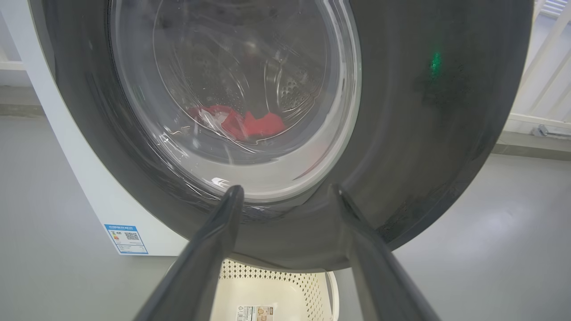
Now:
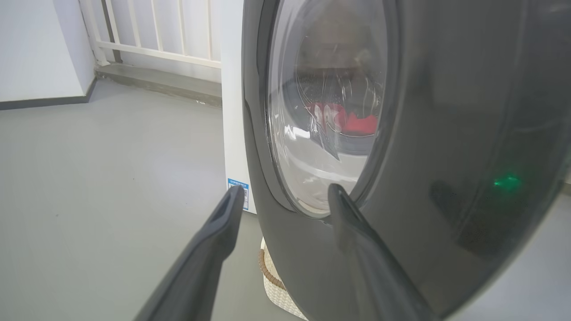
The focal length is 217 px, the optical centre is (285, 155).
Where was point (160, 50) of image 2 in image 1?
[1, 60]
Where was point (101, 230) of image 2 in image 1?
out of view
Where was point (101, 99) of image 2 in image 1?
out of view
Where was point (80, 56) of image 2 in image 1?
out of view
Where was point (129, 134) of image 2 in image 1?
out of view
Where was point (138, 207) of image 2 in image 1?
out of view
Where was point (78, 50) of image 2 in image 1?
out of view
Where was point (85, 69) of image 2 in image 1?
out of view
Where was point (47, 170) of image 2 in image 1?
out of view
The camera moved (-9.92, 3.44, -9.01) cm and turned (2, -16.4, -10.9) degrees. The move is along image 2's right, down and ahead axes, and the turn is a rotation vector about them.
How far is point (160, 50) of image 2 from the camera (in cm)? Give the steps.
Match in image 1: (1, 60)
Lens distortion: too large to triangulate
Estimated depth: about 108.1 cm
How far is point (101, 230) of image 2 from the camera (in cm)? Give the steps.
Match in image 1: out of view, so can't triangulate
Estimated depth: about 59.6 cm
